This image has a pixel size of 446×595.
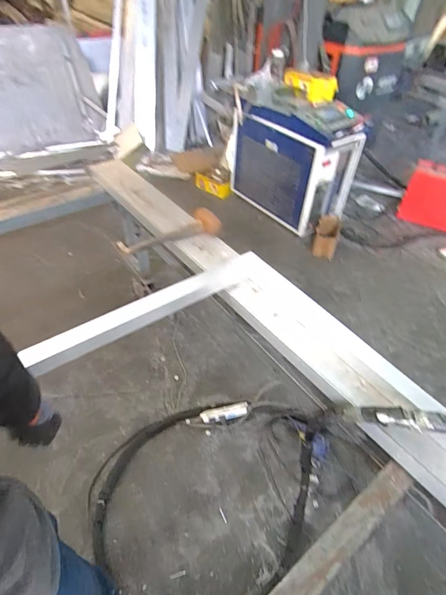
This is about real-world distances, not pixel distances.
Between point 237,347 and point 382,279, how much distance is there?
3.281ft

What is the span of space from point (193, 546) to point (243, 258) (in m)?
0.931

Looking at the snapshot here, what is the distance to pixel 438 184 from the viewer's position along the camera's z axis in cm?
226.6

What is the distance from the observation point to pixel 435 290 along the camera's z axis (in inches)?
78.93

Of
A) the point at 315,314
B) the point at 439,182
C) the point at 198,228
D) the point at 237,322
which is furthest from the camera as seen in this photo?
the point at 439,182

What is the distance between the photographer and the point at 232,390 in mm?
1497

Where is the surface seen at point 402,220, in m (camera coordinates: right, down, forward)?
(1.189, -0.503, 2.399)

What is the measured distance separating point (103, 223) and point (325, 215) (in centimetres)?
135.9

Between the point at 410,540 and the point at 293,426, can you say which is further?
the point at 293,426

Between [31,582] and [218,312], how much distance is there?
1388 millimetres

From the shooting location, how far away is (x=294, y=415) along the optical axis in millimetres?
1449

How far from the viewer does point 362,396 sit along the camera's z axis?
2.771ft

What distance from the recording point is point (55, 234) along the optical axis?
2129 millimetres

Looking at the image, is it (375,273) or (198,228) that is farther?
(375,273)

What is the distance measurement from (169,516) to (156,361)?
25.24 inches

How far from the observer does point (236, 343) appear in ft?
5.432

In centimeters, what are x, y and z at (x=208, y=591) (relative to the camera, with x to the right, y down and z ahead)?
(-4.5, 88.0, 104.6)

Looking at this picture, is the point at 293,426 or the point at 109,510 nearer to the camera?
the point at 109,510

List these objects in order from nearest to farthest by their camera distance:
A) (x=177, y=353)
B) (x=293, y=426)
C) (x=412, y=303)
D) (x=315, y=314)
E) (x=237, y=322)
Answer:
(x=315, y=314), (x=237, y=322), (x=293, y=426), (x=177, y=353), (x=412, y=303)

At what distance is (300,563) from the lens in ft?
2.172

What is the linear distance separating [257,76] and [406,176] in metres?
1.139

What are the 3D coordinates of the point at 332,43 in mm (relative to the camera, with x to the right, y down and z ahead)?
(694, -1610, 2341)

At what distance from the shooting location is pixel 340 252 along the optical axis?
2.071m
